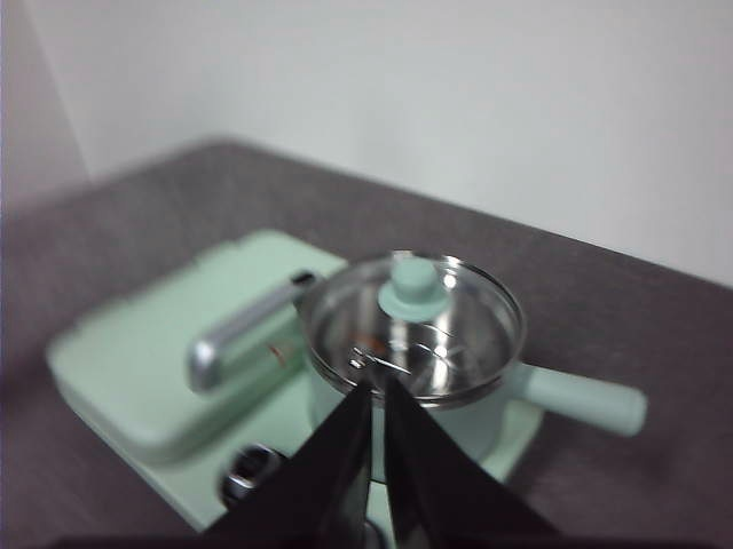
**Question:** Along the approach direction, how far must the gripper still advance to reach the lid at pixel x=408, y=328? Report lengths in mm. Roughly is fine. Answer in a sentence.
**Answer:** Along the gripper's pointing direction, the lid at pixel x=408, y=328 lies ahead of the fingertips by 209 millimeters.

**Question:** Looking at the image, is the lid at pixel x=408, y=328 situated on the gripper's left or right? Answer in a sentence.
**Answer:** With the gripper as reference, the lid at pixel x=408, y=328 sits to the right.

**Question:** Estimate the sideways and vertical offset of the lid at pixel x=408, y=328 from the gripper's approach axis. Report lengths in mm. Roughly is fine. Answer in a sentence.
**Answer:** Aligning the claw with the lid at pixel x=408, y=328 in the gripper frame takes 22 millimeters to the right and 90 millimeters down.

